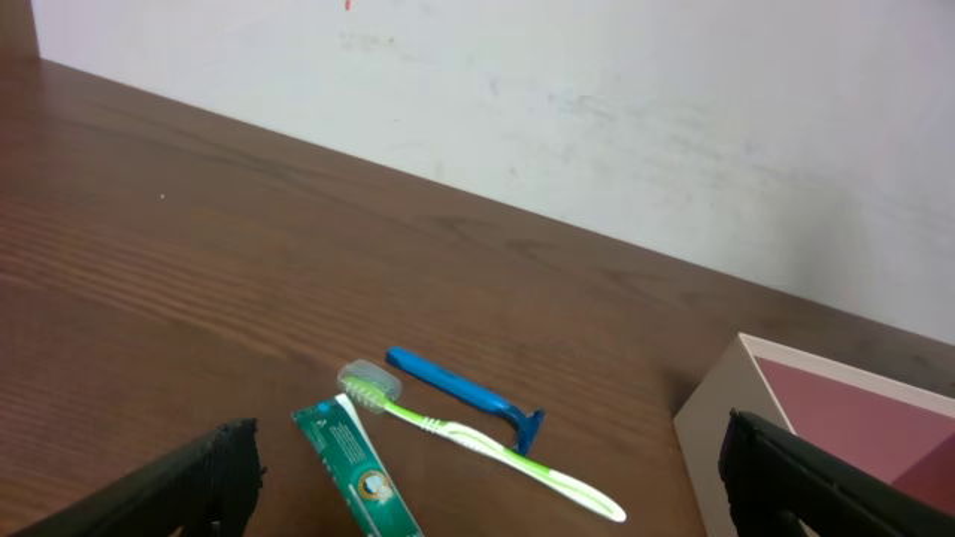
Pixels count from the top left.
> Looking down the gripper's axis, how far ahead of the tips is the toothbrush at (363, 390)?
162 millimetres
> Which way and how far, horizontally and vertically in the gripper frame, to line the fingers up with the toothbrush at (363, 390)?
Left by 71 millimetres, down by 123 millimetres
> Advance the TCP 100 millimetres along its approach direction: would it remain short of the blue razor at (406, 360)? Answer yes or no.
Yes
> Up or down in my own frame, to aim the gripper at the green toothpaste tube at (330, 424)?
Down
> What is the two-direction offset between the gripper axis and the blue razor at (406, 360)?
Left by 50 millimetres, down by 127 millimetres
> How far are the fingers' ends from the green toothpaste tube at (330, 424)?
200 millimetres
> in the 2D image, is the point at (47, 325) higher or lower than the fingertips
Higher
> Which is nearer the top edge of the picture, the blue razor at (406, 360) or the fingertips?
The blue razor at (406, 360)
